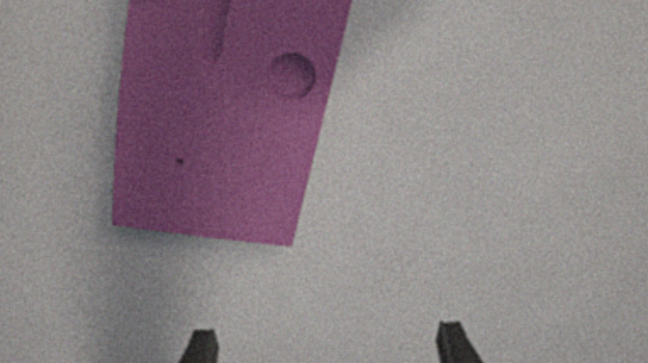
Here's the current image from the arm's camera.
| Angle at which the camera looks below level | 60° |
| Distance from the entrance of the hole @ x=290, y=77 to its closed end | 0.5 cm |
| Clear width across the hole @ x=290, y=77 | 2.4 cm |
